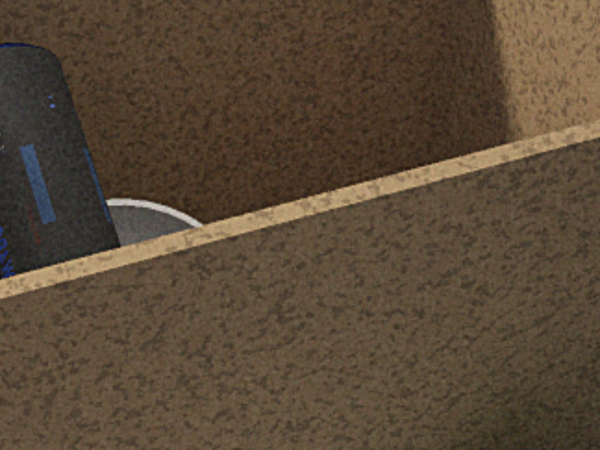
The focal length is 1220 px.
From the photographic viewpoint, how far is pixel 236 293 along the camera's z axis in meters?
0.415

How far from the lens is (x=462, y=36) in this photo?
0.619m

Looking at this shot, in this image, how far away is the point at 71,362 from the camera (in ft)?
1.342

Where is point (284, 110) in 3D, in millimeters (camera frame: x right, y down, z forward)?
(-8, -59, 634)

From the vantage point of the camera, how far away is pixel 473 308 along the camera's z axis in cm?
47.3

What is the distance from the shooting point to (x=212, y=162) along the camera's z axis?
0.641 meters

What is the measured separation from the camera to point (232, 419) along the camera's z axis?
1.531 feet

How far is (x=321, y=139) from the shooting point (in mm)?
659

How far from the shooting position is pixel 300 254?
414 millimetres

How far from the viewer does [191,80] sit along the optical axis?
597 mm

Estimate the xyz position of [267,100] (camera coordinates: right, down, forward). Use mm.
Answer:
(-17, -63, 625)
